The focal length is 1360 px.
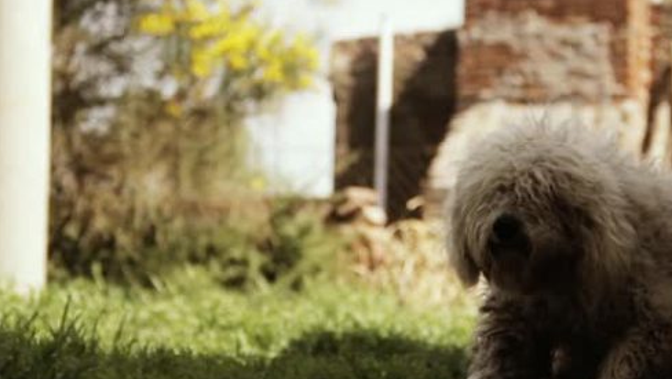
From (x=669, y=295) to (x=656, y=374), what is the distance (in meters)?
0.26

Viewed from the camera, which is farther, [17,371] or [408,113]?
[408,113]

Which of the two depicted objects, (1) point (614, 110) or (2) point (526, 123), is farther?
(1) point (614, 110)

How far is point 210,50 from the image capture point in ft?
36.5

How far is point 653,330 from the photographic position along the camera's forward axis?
4.36 metres

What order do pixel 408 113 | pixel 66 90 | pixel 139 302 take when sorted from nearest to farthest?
pixel 139 302 < pixel 66 90 < pixel 408 113

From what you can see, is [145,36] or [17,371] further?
[145,36]

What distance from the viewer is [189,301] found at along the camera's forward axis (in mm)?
8929

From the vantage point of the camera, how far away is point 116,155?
11.1m

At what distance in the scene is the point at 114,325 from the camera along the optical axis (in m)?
7.01

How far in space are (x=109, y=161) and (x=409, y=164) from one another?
14.5 feet

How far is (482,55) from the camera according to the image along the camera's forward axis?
13654 mm

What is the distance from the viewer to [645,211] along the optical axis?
452 centimetres

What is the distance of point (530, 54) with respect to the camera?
13326 mm

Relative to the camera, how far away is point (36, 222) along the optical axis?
8392 mm

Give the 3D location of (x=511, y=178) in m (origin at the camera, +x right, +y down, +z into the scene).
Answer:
(0.55, -0.03, 4.26)

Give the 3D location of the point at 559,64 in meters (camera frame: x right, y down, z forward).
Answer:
(2.18, -1.22, 13.17)

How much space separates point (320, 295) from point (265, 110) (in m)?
2.71

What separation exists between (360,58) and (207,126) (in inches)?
188

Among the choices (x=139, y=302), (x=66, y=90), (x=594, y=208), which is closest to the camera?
(x=594, y=208)

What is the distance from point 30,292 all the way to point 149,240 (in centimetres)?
317

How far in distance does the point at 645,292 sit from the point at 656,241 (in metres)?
0.21

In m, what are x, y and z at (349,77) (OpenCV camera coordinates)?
(0.15, -1.29, 15.72)
